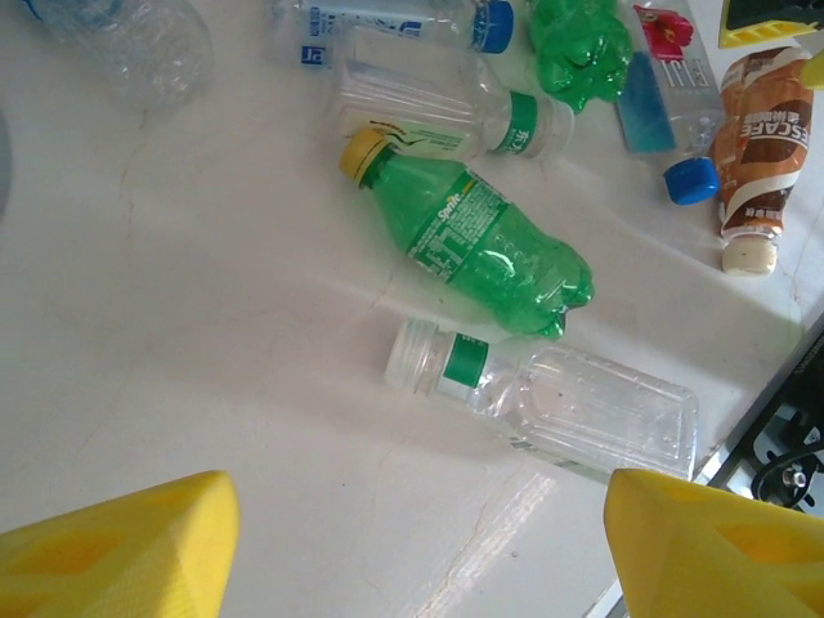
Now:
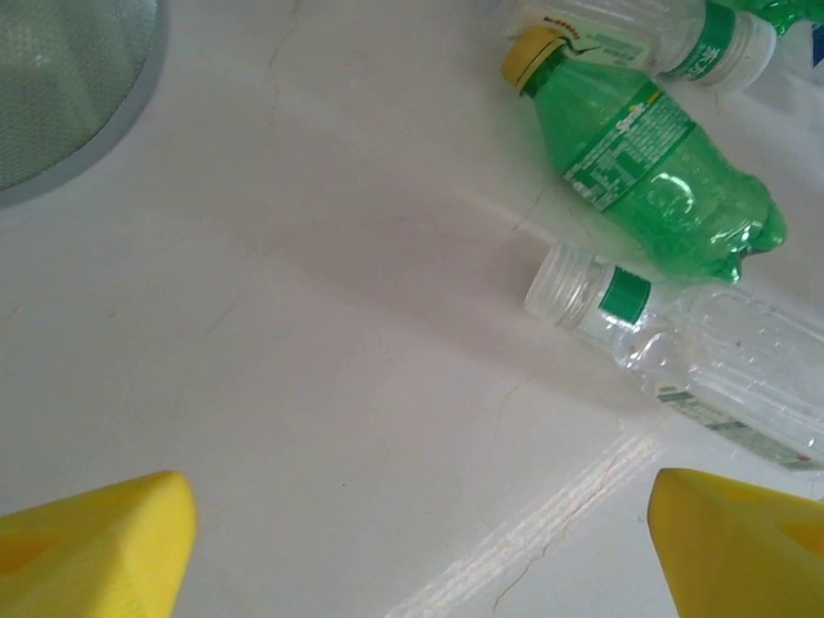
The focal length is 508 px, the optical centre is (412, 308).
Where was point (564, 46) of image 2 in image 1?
[393, 142]
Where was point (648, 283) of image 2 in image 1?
[486, 346]
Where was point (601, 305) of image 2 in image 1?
[446, 373]
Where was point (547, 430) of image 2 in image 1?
[421, 488]
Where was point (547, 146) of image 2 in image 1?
[390, 231]
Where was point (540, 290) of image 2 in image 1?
[393, 365]
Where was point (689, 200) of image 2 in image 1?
[510, 270]
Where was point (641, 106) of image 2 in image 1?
[457, 196]
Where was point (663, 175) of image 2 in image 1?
[487, 251]
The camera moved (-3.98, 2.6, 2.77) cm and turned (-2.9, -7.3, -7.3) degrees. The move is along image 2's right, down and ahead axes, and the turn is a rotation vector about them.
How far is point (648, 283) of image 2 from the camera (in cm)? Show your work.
Same point in image 1: (486, 346)
Lens distortion: small
Corrected for the turn = (486, 346) rotated by (2.9, 7.3, 7.3) degrees = (549, 334)
Disparity in x = 549 − 648 = -99 px
Pixels from centre = 549 − 412 = 137 px
Depth = (focal length × move right − pixels from centre × move ahead) / disparity = (508 × (-3.98) − 137 × 2.77) / (-99) = (-2021.84 − 379.49) / (-99) = -2401.33 / (-99) = 24.3 cm
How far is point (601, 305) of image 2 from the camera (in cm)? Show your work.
Same point in image 1: (446, 373)
Lens distortion: small
Corrected for the turn = (446, 373) rotated by (2.9, 7.3, 7.3) degrees = (504, 356)
Disparity in x = 504 − 601 = -97 px
Pixels from centre = 504 − 412 = 92 px
Depth = (focal length × move right − pixels from centre × move ahead) / disparity = (508 × (-3.98) − 92 × 2.77) / (-97) = (-2021.84 − 254.84) / (-97) = -2276.68 / (-97) = 23.5 cm
